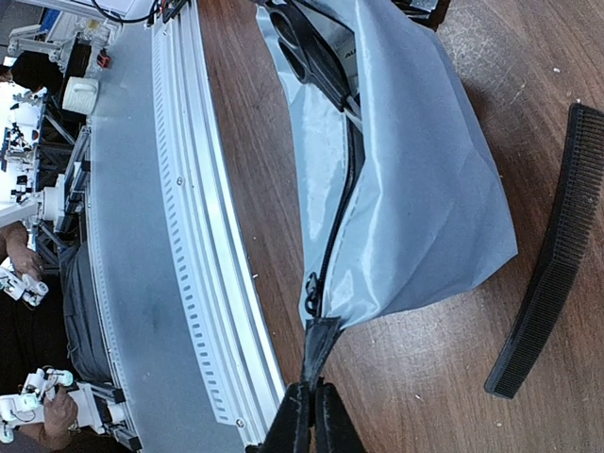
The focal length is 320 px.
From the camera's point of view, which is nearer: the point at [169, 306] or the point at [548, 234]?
The point at [548, 234].
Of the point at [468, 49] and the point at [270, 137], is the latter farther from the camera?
Yes.
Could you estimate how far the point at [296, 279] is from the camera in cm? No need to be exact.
About 25 centimeters.
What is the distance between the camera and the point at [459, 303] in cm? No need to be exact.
About 17 centimeters.
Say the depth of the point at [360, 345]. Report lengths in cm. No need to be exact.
About 21 centimeters.
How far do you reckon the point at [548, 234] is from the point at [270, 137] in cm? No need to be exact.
About 22 centimeters.
